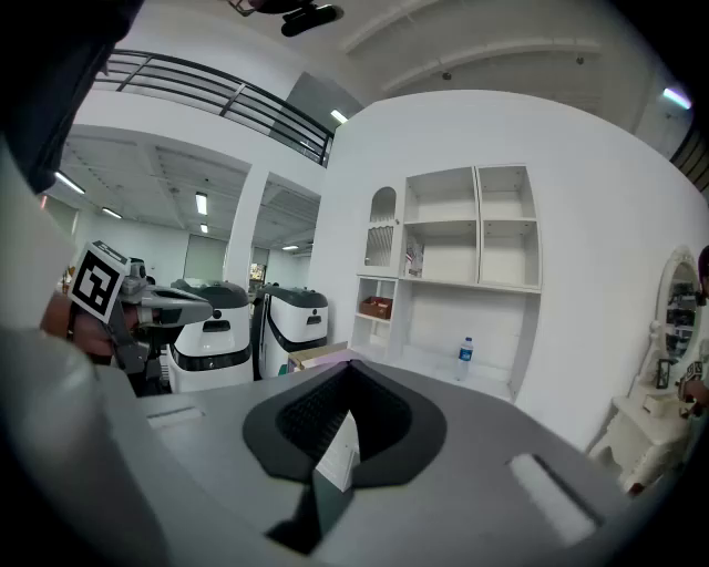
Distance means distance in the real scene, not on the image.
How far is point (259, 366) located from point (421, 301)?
1.407 m

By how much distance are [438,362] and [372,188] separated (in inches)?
48.01

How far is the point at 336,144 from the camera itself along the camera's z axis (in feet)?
6.820

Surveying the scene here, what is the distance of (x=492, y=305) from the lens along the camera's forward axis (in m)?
0.794

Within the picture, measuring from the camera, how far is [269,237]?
14.598 feet

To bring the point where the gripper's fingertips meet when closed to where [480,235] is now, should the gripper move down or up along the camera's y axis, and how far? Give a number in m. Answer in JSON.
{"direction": "up", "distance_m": 0.263}

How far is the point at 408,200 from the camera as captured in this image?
3.094 feet

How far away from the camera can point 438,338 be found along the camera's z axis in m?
0.976

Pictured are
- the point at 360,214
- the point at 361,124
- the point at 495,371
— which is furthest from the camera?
the point at 361,124

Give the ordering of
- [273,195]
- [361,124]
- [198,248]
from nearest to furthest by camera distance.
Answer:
[361,124], [273,195], [198,248]

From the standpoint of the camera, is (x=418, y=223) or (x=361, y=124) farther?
(x=361, y=124)

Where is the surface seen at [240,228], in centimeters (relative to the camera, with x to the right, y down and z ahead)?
(-114.1, -52.0, 146.5)

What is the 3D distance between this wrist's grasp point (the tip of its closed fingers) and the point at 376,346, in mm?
1155

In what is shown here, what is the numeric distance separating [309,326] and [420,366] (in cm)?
89.5

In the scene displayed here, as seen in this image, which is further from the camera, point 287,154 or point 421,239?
point 287,154

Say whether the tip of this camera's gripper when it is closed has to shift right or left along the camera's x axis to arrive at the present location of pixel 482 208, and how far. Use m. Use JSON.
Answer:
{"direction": "right", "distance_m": 0.629}

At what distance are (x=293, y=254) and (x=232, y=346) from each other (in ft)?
14.790

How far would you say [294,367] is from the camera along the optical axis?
94.9 centimetres

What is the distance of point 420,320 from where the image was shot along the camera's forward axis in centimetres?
106.6

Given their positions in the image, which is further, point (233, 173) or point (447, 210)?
point (233, 173)

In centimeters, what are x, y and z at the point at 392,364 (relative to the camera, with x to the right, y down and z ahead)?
(22.8, 50.0, 91.2)

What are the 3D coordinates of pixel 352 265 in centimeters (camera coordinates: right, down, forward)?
(-1.1, -14.0, 155.9)

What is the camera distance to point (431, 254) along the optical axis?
1.038 metres

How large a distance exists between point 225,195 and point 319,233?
1829 millimetres

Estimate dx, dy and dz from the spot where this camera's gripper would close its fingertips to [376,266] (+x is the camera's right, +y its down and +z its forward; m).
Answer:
(0.139, -0.135, 0.884)

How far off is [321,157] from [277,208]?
46.98 inches

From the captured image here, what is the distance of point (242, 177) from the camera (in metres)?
1.921
